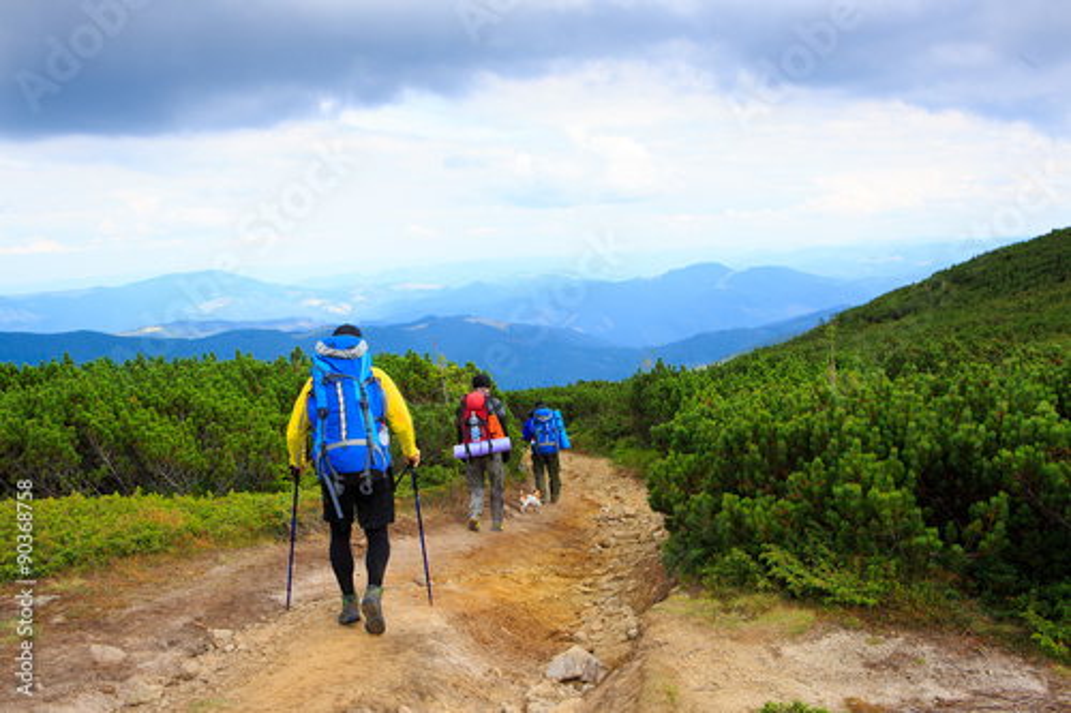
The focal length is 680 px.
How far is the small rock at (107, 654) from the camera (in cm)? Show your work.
Edge pixels: (90, 654), (126, 654)
Actual span ~ 25.1 cm
Apparent span = 126 - 90 = 36 px
Depth = focal length * actual span / apparent span = 680 * 25.1 / 36 = 474.1 cm
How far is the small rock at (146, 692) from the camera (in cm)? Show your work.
Edge pixels: (125, 694), (163, 691)
Actual span ~ 24.9 cm
Apparent span = sqrt((163 - 125)**2 + (694 - 691)**2) = 38 px
Depth = focal length * actual span / apparent span = 680 * 24.9 / 38 = 445.6 cm
